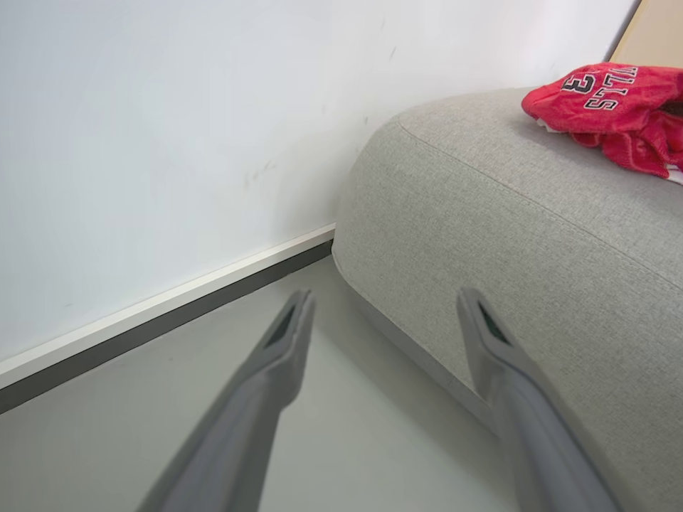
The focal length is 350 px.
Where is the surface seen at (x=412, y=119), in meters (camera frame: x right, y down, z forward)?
(0.081, -0.157, 0.399)

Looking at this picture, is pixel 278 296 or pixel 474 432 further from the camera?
pixel 278 296

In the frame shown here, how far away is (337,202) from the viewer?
64.3 centimetres

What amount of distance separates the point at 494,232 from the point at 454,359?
165 millimetres

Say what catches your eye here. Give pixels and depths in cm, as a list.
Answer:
- crumpled red jersey [620, 107]: 28.6 cm
- white wall [101, 143]: 34.3 cm
- dark skirting board [136, 340]: 49.6 cm

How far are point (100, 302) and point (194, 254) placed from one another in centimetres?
12.0

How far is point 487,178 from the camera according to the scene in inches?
12.99

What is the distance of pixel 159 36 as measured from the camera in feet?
1.069

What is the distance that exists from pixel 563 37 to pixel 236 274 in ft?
3.436

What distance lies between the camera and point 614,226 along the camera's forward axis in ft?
0.901

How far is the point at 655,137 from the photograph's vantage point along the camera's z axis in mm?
302

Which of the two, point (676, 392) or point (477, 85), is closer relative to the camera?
point (676, 392)

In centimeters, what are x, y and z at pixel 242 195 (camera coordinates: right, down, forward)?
(-13.3, -8.2, 49.1)

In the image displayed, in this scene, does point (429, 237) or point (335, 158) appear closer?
point (429, 237)

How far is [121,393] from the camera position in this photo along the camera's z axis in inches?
17.81

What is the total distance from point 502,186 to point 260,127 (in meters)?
0.299

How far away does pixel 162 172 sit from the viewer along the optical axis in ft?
1.309

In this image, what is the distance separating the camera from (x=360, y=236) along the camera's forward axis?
0.449m
